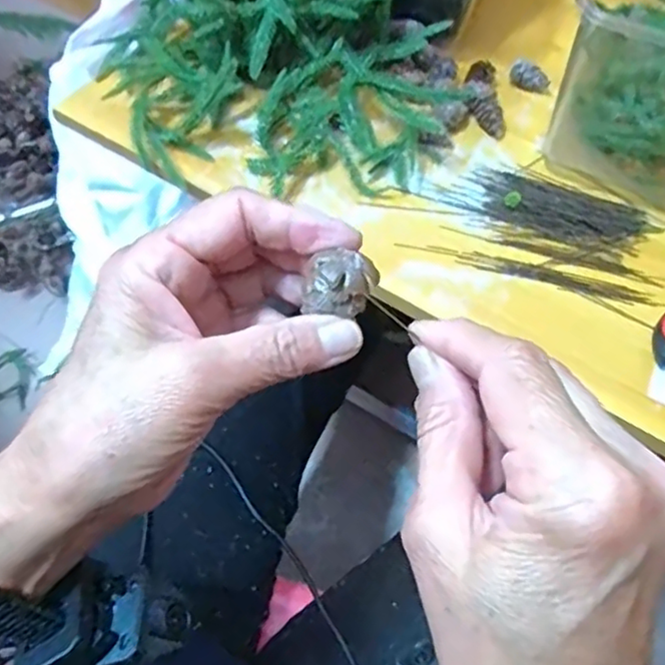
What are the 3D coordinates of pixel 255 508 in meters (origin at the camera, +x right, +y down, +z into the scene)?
(-0.060, 0.137, 0.494)

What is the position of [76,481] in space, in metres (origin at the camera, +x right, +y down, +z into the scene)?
(-0.076, 0.044, 0.189)

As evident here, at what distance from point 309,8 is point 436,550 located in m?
0.463

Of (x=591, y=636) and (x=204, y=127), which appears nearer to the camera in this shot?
(x=591, y=636)

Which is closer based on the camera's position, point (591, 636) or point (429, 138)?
point (591, 636)

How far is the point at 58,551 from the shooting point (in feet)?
0.686

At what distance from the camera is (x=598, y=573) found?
0.497ft

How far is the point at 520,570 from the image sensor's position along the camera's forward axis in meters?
0.157

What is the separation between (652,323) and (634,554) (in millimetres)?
346

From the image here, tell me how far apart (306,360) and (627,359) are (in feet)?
1.032

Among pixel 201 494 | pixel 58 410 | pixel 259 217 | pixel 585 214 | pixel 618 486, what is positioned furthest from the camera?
pixel 585 214

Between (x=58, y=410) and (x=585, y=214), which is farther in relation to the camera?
(x=585, y=214)

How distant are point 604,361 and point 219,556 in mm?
299

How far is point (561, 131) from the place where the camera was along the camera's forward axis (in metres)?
0.545

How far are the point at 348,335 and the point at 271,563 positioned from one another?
32.0 cm

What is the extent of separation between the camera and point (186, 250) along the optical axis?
0.211 m

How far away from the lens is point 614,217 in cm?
50.6

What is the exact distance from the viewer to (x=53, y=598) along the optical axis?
0.760 feet

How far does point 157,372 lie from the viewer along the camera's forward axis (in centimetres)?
19.0

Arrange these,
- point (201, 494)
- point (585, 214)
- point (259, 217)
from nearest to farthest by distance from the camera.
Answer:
point (259, 217)
point (201, 494)
point (585, 214)

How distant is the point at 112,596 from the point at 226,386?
10.5 cm

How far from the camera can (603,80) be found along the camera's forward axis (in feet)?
1.744

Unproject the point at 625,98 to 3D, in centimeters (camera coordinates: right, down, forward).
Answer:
(24.6, -19.6, 53.2)
